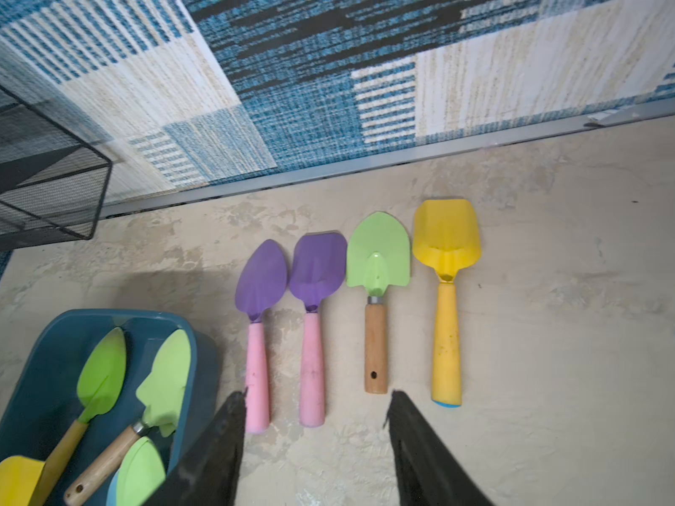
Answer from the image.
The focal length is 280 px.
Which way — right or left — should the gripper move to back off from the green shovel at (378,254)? left
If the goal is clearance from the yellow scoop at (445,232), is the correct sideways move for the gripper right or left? left
